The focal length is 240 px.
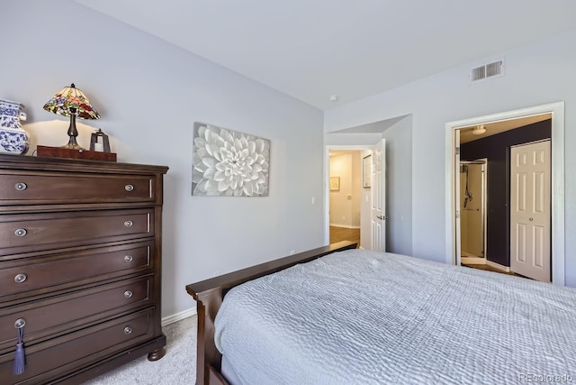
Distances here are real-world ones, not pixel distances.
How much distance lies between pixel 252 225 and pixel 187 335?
129cm

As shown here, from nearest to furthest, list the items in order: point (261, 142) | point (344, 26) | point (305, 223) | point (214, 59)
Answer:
1. point (344, 26)
2. point (214, 59)
3. point (261, 142)
4. point (305, 223)

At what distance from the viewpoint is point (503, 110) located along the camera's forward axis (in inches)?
93.4

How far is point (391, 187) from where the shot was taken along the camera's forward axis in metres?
3.69

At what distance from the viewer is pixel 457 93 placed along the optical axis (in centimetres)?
267

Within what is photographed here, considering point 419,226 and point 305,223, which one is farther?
point 305,223

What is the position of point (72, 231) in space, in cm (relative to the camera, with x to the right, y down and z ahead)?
(-124, 22, 139)

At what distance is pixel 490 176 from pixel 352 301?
453 centimetres

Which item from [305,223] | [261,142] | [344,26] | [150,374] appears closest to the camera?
[150,374]

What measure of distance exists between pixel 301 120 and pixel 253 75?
1.04 meters

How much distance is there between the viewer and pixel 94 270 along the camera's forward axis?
1.46 meters

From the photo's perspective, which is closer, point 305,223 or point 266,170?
point 266,170

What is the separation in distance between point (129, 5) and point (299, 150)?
93.3 inches

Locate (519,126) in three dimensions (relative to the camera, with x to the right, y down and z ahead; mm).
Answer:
(3474, -985, 3623)

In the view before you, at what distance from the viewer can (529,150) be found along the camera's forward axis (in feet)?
11.2

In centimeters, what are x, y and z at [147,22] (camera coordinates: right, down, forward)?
(-117, -141, 201)

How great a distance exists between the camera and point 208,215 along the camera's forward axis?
2.54 m

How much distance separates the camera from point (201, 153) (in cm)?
247

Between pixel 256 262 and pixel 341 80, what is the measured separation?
2.47 metres

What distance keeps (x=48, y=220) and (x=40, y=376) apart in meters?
0.83

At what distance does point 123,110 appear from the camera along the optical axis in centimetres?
201

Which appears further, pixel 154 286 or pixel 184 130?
pixel 184 130

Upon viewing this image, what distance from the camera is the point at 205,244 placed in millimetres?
2510
